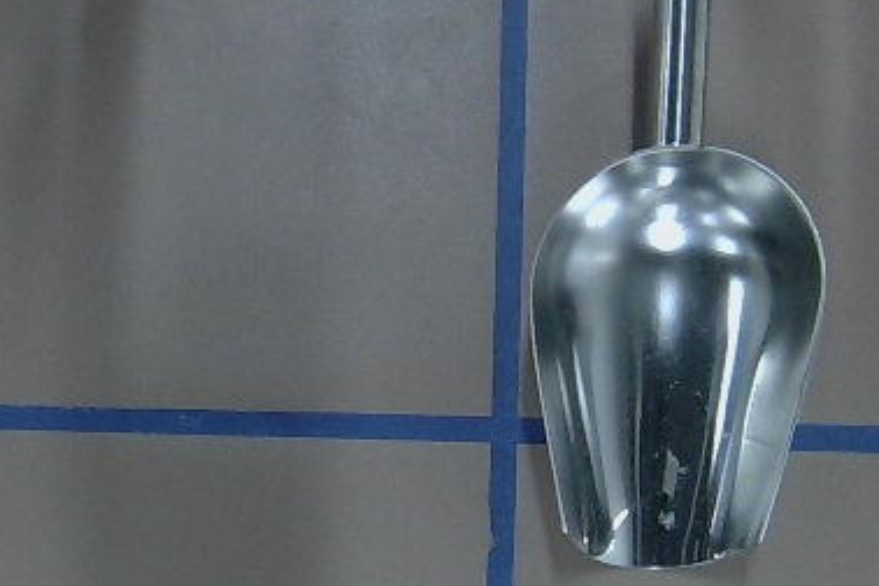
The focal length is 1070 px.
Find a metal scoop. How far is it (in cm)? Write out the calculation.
Position in the image: (680, 275)
Endpoints: (569, 200), (822, 253)
Span in pixels = √((822 − 569)² + (253 − 200)²) = 258 px
Physical span ≈ 8.4 cm
Depth = focal length × physical span / span in pixels = 1070 × 8.4 / 258 = 34.8 cm
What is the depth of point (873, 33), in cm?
40.4
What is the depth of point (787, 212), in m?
0.35
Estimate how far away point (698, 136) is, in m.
0.37
